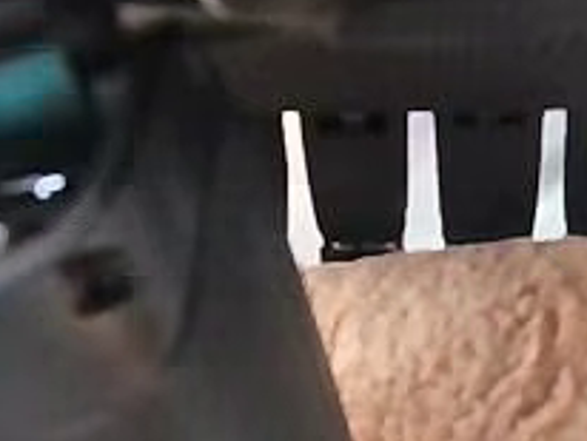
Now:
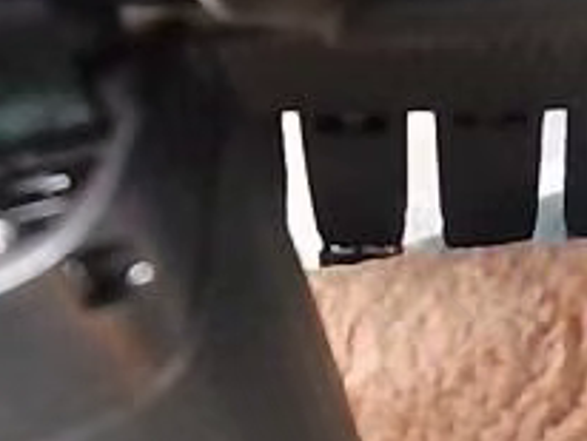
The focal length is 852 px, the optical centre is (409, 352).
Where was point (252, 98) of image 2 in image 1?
on the gripper
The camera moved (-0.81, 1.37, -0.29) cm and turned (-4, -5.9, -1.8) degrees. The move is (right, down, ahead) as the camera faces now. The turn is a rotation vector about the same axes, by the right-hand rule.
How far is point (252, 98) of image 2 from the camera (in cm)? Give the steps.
Same point in image 1: it moves with the camera, so can't triangulate
Depth by eye ~ 6.7 cm
